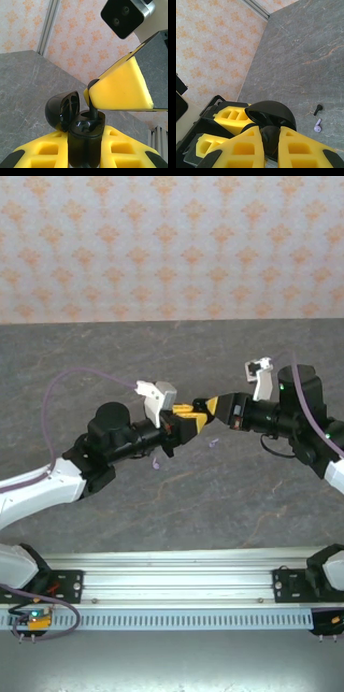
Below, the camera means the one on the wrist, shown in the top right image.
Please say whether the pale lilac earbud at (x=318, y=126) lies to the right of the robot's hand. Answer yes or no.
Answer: yes
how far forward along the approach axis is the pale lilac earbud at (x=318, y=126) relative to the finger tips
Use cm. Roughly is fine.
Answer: 19 cm
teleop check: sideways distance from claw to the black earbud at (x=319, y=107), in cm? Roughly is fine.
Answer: right 12 cm
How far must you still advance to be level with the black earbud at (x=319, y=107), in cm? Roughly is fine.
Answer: 22 cm
